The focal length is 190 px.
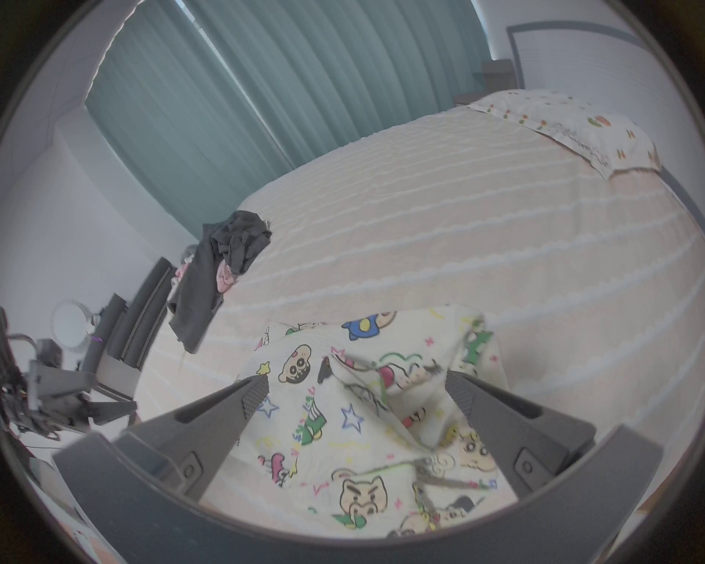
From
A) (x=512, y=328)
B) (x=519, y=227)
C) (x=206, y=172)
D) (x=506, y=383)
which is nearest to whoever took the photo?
(x=506, y=383)

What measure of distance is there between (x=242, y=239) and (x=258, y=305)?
276mm

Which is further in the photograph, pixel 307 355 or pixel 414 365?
pixel 307 355

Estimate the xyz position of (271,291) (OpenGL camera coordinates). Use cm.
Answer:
(-16.6, -1.8, -37.5)

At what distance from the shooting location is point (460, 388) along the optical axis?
0.254 ft

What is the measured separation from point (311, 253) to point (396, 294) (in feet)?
0.715

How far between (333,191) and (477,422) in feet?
2.022

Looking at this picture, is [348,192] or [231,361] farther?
[348,192]

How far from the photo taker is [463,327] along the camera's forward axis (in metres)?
0.144

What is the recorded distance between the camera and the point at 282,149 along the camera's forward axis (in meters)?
1.236

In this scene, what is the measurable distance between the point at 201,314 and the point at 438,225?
56.8 centimetres

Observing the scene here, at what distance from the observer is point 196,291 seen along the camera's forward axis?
416mm

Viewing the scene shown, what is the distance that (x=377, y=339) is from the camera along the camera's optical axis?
0.172 metres

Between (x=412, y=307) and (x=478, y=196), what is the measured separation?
24.6cm

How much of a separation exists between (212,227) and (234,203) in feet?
4.407

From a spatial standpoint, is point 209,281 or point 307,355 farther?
point 209,281

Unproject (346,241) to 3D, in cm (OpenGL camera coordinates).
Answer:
(-1.2, 8.1, -36.4)

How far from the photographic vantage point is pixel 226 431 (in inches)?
2.08

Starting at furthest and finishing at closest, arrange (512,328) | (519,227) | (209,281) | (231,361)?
1. (209,281)
2. (231,361)
3. (519,227)
4. (512,328)

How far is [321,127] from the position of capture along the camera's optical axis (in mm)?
1117

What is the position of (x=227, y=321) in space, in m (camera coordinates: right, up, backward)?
(-0.289, -0.089, -0.389)

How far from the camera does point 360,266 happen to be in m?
0.306

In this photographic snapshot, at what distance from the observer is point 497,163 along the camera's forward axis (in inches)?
12.50
